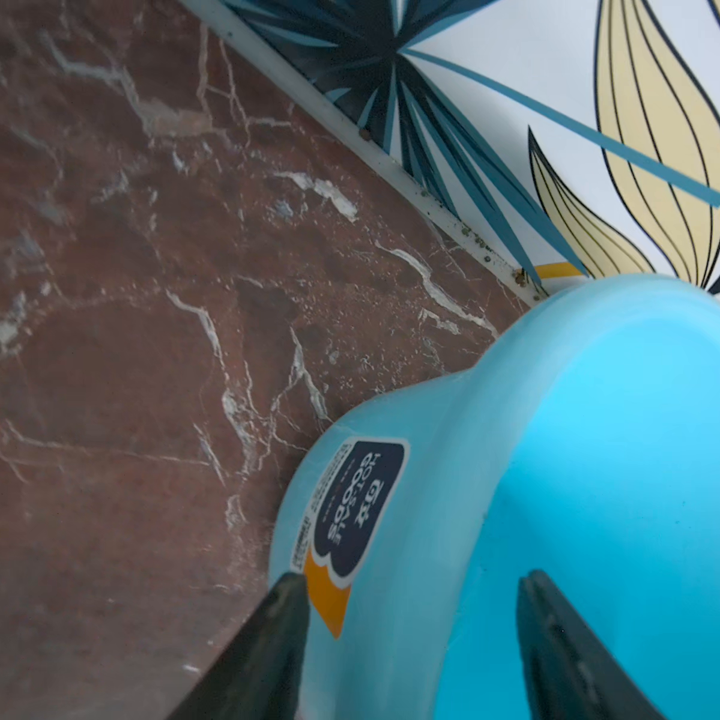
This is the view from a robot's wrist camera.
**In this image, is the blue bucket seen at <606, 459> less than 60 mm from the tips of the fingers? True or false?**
false

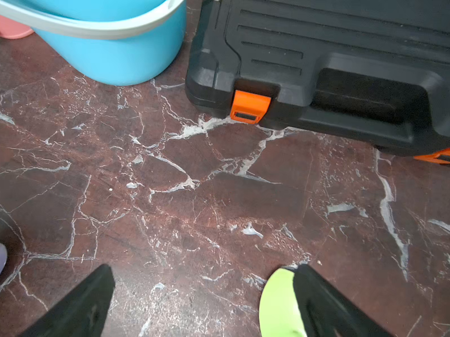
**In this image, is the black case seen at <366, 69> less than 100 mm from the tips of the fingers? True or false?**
false

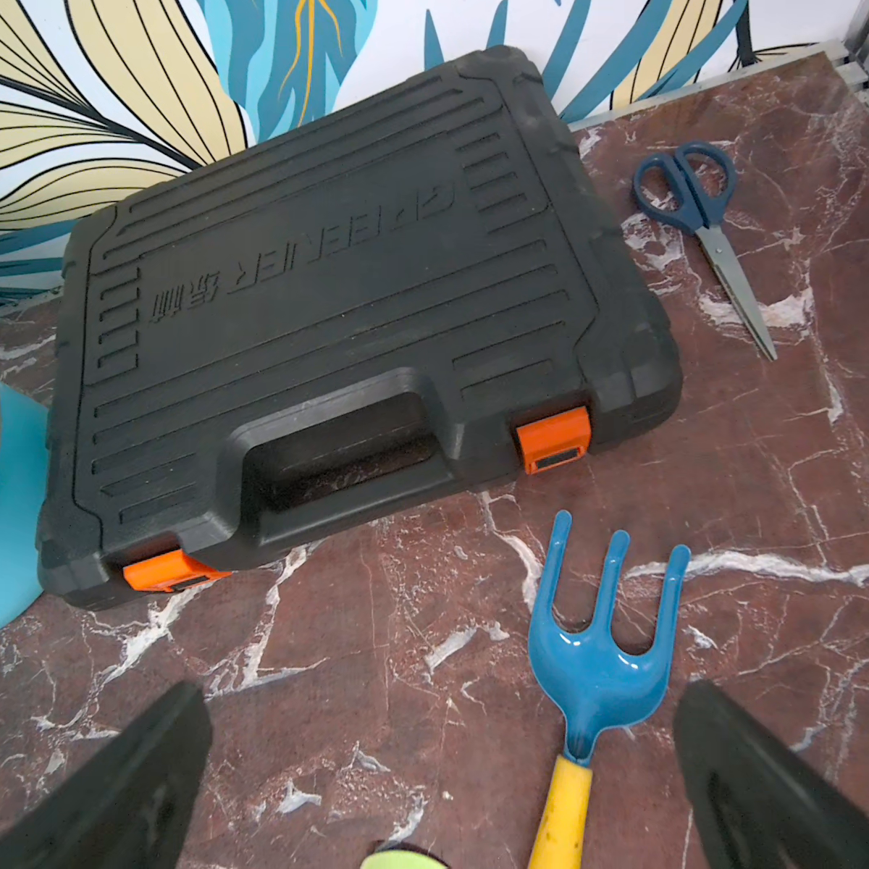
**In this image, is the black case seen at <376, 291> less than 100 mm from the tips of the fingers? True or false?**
false

